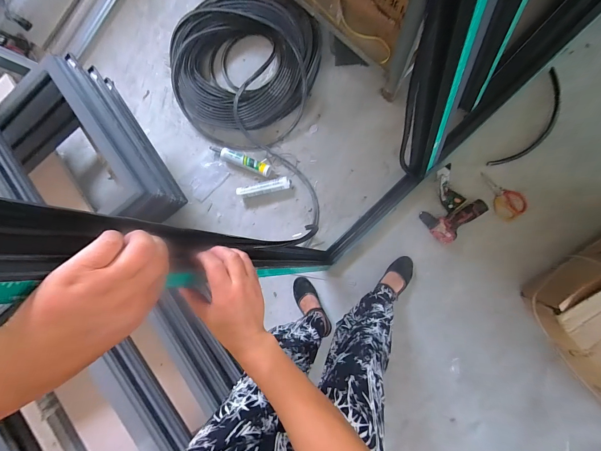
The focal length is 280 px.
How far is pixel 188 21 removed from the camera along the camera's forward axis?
1.137m

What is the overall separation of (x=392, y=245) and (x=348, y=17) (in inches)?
33.11

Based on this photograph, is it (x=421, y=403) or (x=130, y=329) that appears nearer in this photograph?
(x=130, y=329)

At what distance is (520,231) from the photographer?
1.046 m

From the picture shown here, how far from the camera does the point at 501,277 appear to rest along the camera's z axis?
41.40 inches

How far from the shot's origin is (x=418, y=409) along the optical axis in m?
1.123

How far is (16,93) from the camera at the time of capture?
84.5cm

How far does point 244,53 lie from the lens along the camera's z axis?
1.195 meters

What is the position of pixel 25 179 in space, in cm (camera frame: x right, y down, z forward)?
(-84.5, -14.0, 85.2)

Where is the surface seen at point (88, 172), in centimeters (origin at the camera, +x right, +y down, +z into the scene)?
(-99.7, -24.9, 130.4)

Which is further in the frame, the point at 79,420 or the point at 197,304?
the point at 79,420

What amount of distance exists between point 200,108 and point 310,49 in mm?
508

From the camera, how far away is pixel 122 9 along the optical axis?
128.1cm

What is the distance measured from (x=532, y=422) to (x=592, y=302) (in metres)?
0.540

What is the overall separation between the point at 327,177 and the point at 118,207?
75.0cm

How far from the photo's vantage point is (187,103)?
1173mm

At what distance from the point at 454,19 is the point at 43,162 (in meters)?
1.421

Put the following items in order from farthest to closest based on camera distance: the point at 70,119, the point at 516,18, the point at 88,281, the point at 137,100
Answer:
the point at 137,100, the point at 70,119, the point at 516,18, the point at 88,281

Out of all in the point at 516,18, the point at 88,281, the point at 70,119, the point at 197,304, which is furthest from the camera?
the point at 70,119

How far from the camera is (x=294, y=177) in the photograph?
118.0 centimetres

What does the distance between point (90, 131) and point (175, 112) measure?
0.521m

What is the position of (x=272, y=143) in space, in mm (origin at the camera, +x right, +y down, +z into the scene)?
(-118, -346, 1175)
